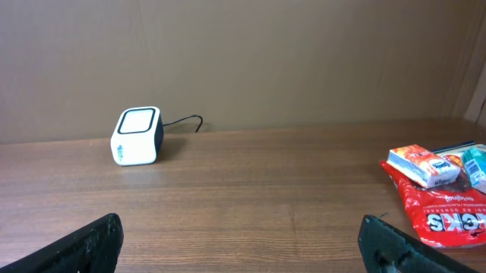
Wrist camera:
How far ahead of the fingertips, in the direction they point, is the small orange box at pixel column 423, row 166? 22.6cm
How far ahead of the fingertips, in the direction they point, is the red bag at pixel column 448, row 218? 15.6cm
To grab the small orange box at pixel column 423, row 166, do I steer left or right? right
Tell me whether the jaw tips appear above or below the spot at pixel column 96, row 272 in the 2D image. above
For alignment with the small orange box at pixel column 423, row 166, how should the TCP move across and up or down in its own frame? right by 25.6cm, down by 11.2cm
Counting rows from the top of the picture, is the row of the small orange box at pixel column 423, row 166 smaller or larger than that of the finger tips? smaller
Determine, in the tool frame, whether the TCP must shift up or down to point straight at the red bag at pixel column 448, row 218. down
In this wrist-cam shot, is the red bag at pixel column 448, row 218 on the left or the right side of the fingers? right
